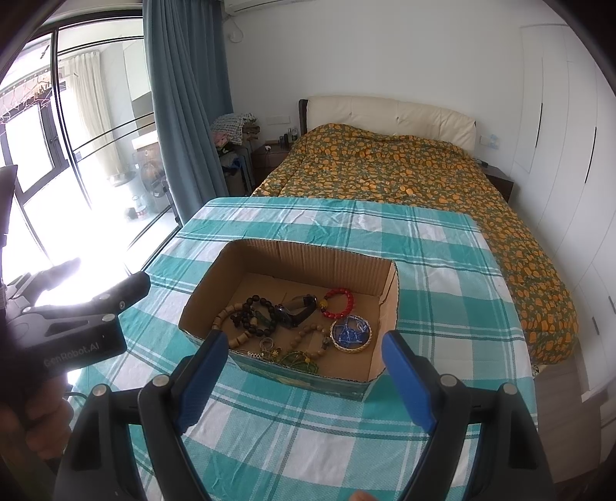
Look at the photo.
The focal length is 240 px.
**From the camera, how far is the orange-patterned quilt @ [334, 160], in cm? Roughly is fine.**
171cm

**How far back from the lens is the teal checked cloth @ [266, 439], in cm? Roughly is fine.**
25cm

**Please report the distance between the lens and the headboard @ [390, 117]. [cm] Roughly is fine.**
172cm

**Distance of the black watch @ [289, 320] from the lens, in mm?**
364mm

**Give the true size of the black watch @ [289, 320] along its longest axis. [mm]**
73mm

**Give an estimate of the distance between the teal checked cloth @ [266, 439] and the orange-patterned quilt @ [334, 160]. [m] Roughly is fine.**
1.83m

